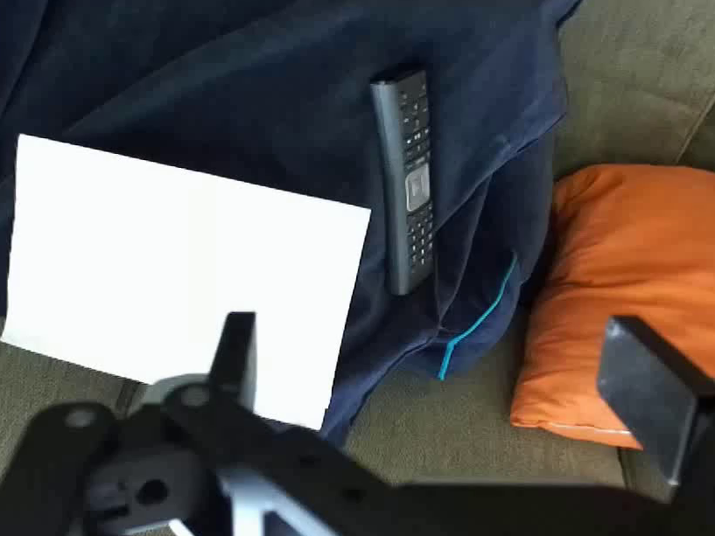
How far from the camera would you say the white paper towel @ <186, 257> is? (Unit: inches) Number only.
19.5
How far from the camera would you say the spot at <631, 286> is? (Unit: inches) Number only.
27.0
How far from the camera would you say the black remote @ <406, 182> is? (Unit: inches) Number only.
20.3
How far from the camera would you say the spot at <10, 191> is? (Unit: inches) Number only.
19.8
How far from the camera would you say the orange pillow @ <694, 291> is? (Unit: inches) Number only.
26.5
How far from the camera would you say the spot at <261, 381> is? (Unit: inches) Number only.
20.1
